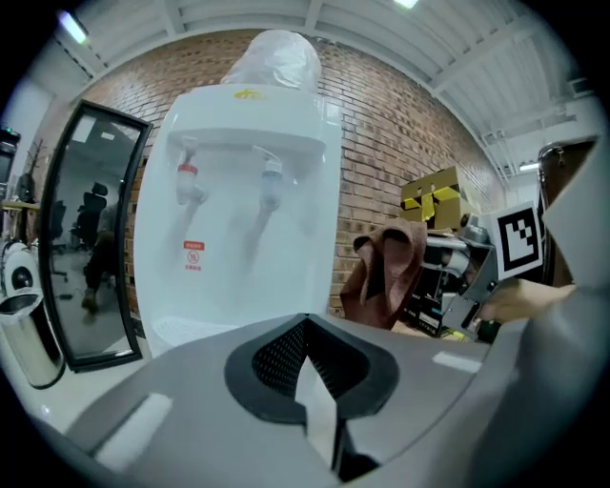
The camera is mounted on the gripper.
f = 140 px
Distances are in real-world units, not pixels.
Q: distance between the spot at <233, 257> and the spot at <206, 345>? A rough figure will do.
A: 15 cm
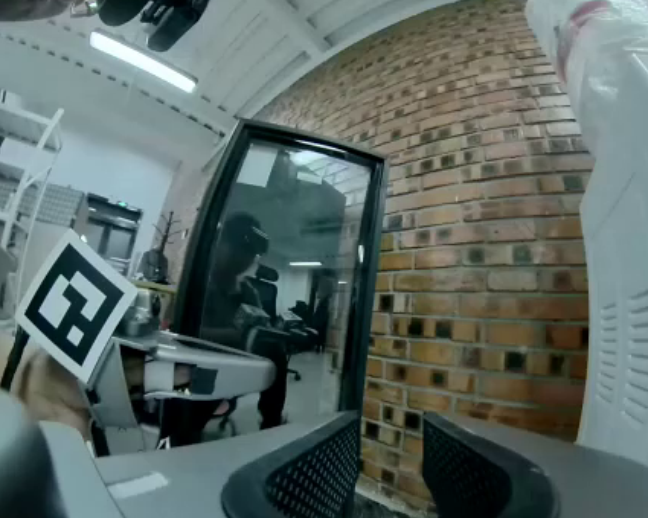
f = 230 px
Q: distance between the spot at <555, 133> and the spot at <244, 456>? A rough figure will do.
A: 80 cm
